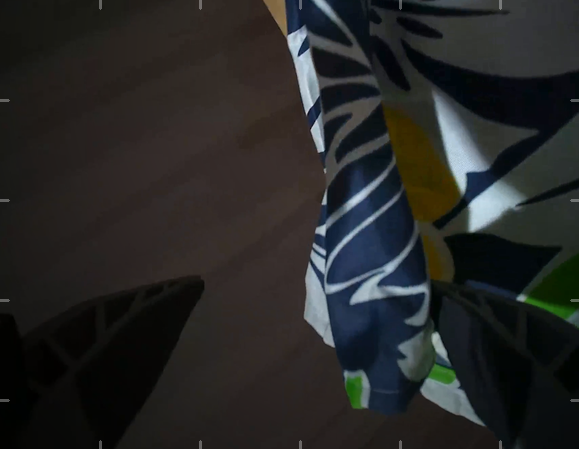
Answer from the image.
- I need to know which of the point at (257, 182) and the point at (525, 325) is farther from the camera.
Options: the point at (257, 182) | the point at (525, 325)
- the point at (257, 182)
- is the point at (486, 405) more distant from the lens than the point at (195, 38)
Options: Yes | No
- No
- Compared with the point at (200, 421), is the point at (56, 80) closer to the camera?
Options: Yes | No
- Yes
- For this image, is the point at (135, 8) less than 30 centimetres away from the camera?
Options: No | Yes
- No
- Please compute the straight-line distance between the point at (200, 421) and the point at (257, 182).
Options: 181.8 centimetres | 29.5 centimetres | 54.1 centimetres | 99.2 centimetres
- 54.1 centimetres
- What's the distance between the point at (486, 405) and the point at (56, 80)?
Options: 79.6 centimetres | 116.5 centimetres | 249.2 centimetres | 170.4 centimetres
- 79.6 centimetres
